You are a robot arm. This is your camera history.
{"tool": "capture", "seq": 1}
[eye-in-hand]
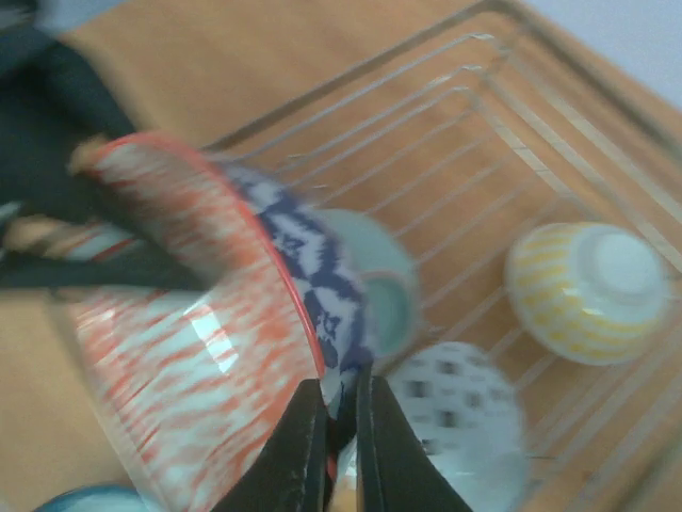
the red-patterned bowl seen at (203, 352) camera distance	5 inches
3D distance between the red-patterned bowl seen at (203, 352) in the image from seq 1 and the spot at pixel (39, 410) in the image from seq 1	10 inches
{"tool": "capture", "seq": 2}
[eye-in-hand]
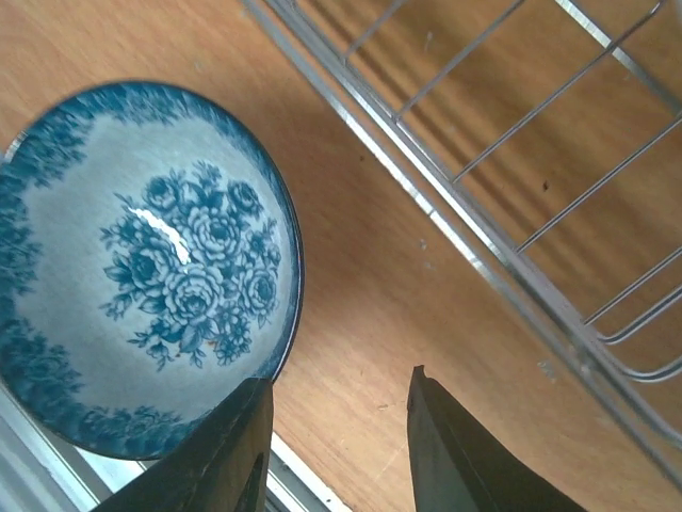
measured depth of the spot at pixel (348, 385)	7 inches
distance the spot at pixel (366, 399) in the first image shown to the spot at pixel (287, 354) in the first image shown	2 inches
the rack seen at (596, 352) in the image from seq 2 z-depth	6 inches
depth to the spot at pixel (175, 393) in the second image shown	6 inches
